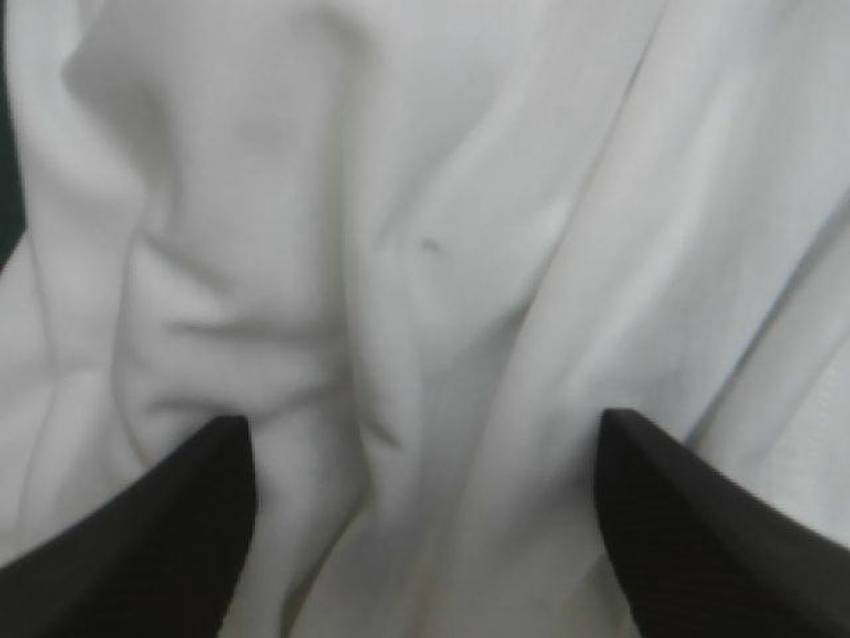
<question>I'm the arm. In my wrist camera, how far is the cloth at (x=408, y=233) above or below where I'm pointing?</question>
<answer>up 40 millimeters</answer>
<question>How far should the hand move laterally to line up with the cloth at (x=408, y=233)?</question>
<answer>left 3 millimeters</answer>
